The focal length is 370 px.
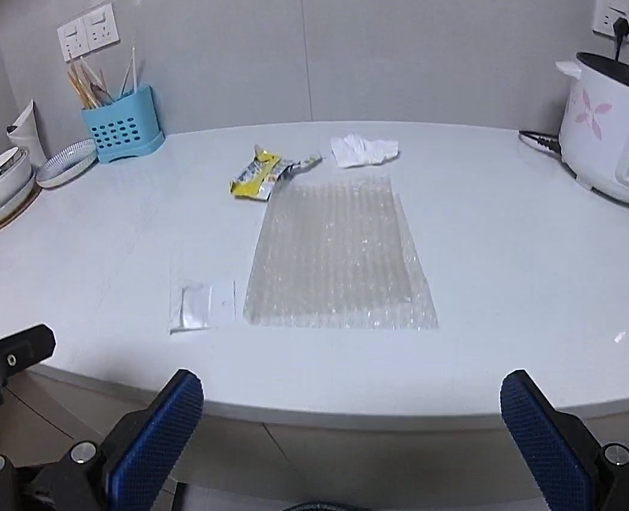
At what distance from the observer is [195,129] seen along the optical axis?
733mm

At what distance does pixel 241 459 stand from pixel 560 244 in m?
0.548

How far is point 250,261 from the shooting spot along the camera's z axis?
16.65 inches

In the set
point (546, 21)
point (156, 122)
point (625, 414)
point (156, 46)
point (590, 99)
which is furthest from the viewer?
point (156, 122)

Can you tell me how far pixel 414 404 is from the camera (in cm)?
27.8

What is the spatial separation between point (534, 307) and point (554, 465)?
1.029 ft

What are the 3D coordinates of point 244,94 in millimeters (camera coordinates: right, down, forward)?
(-140, -312, 668)

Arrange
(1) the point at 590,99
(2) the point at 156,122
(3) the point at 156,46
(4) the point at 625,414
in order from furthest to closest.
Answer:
(2) the point at 156,122 > (3) the point at 156,46 > (1) the point at 590,99 > (4) the point at 625,414

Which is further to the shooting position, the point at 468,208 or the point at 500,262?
the point at 468,208

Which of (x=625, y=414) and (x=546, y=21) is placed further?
(x=546, y=21)

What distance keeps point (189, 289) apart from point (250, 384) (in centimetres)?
14.5

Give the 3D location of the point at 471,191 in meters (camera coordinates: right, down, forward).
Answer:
(0.216, -0.091, 0.481)

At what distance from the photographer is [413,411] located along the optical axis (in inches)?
10.75

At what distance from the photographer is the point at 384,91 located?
2.056 feet

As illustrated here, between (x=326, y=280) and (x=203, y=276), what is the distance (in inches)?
5.58

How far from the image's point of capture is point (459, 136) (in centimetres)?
60.8

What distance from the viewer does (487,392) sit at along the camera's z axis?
10.78 inches

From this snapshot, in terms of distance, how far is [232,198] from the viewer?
52.5 cm

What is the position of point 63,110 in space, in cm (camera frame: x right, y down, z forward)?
(-62.9, -36.0, 71.6)

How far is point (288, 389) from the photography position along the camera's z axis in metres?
0.302

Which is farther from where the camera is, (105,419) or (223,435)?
(105,419)

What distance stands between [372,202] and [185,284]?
255mm

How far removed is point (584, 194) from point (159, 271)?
24.26 inches
